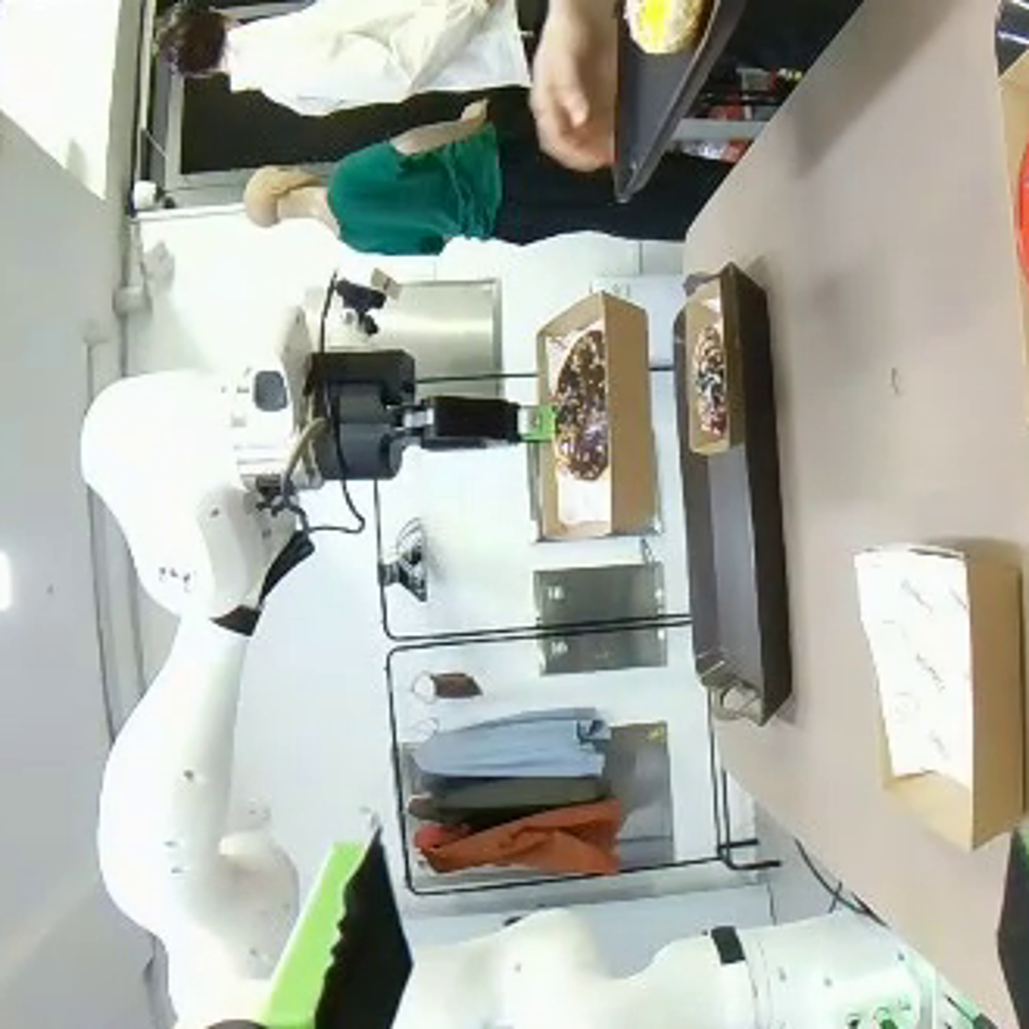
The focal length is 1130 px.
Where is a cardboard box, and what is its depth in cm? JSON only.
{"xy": [715, 307], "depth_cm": 93.7}
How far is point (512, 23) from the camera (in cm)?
212.1
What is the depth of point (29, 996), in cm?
282.8
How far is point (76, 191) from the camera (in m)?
3.675
